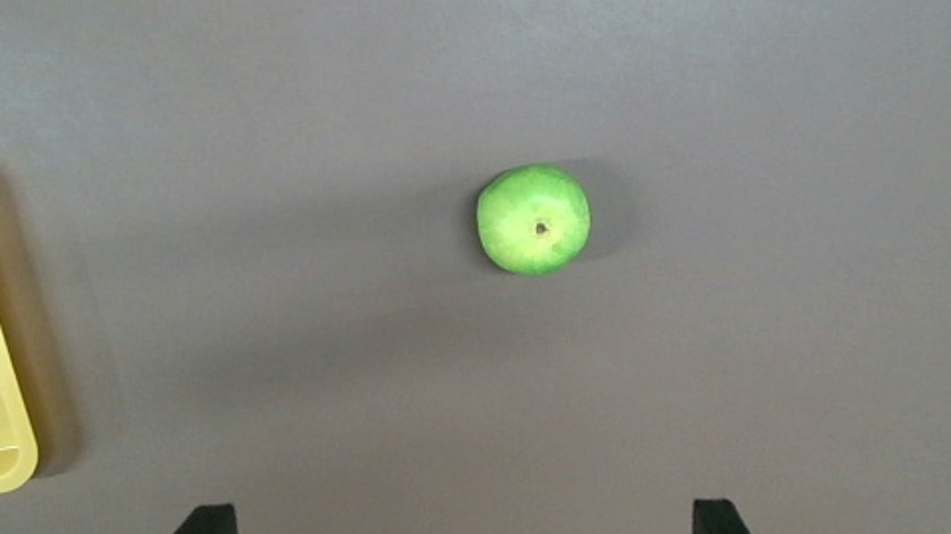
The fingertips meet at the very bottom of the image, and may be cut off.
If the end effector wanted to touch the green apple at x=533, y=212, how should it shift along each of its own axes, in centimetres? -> 2.5cm right; 3.5cm up; 35.4cm forward
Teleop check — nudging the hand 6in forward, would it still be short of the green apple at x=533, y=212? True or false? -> true
